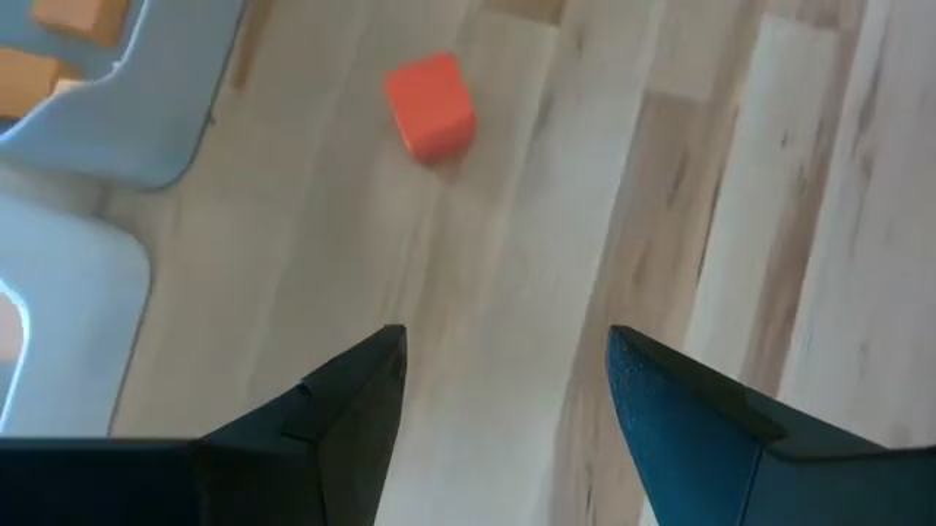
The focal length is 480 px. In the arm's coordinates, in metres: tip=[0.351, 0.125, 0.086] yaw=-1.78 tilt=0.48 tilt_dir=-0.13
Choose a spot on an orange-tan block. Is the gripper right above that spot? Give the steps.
Orange-tan block: pixel (31, 72)
Spot straight below the gripper: (504, 339)
Gap right in the image ≈ -0.205 m
Gap up in the image ≈ 0.115 m
Image right, in the arm's axes = (cos(yaw), sin(yaw)) = (cos(-1.78), sin(-1.78)) = (-0.208, -0.978)
Image up, in the arm's axes = (-sin(yaw), cos(yaw)) = (0.978, -0.208)
Move = gap right × image right + gap up × image up = -0.205 × (-0.208, -0.978) + 0.115 × (0.978, -0.208) = (0.155, 0.177) m
Target = tip + move = (0.351, 0.125) + (0.155, 0.177) = (0.506, 0.302) m
Distance to move = √(0.155² + 0.177²) = 0.235 m
Lined up (within 0.02 m)? 0.235 ≥ 0.02, so no
